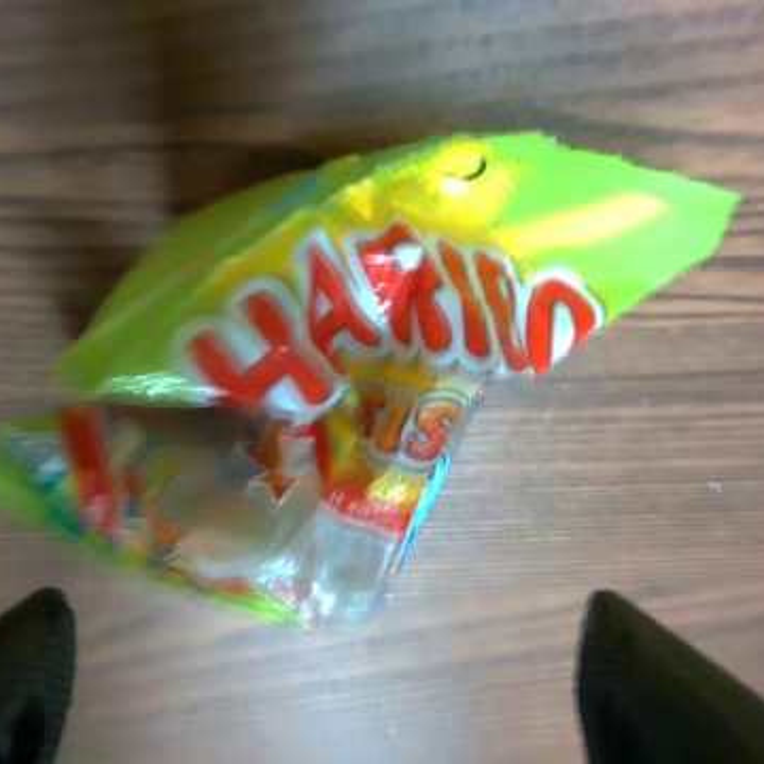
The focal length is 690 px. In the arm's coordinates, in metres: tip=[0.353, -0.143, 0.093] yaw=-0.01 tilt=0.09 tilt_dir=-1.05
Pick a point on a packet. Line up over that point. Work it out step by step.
Packet: at (404, 274)
Where the gripper would land: (306, 471)
Offset right in the picture ≈ 0.017 m
Offset up in the picture ≈ 0.034 m
Picture right, in the arm's axes = (cos(yaw), sin(yaw)) = (cos(-0.01), sin(-0.01)) = (1.000, -0.010)
Picture up, in the arm's axes = (-sin(yaw), cos(yaw)) = (0.010, 1.000)
Move = offset right * picture right + offset up * picture up = 0.017 * (1.000, -0.010) + 0.034 * (0.010, 1.000) = (0.017, 0.034) m
New position = tip + move = (0.353, -0.143) + (0.017, 0.034) = (0.370, -0.109) m
Distance to move = sqrt(0.017^2 + 0.034^2) = 0.038 m
Already lined up (within 0.02 m)? 0.038 >= 0.02, so no
